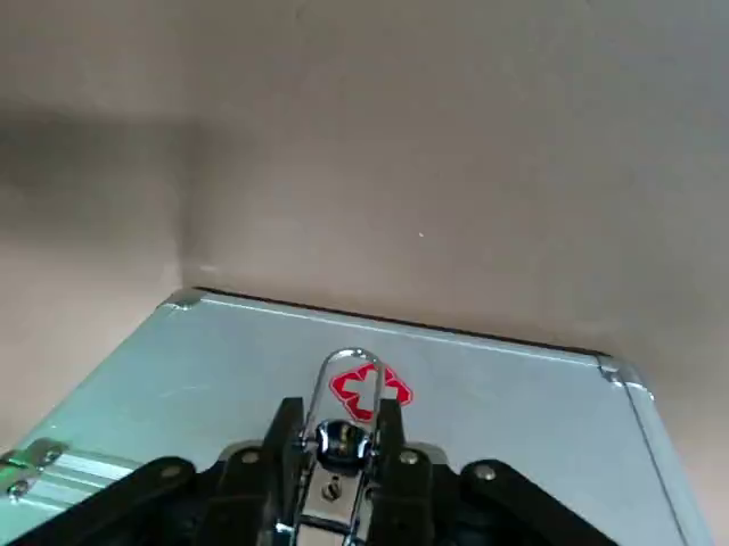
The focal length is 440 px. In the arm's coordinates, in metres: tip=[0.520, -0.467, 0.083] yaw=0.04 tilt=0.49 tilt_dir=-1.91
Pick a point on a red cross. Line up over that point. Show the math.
Red cross: pixel (369, 390)
Where the gripper would land: (343, 422)
Error right in the image ~ 0.005 m
Error up in the image ~ -0.011 m (as if seen from straight overhead; perspective puts the point's pixel above the landing spot)
Image right, in the arm's axes = (cos(yaw), sin(yaw)) = (cos(0.04), sin(0.04)) = (0.999, 0.040)
Image up, in the arm's axes = (-sin(yaw), cos(yaw)) = (-0.040, 0.999)
Move = error right * image right + error up * image up = 0.005 * (0.999, 0.040) + (-0.011) * (-0.040, 0.999) = (0.005, -0.011) m
Goal = tip + move = (0.520, -0.467) + (0.005, -0.011) = (0.525, -0.478) m
Length of the move = sqrt(0.005**2 + (-0.011)**2) = 0.012 m
Lined up already (within 0.02 m)? 0.012 < 0.02, so yes
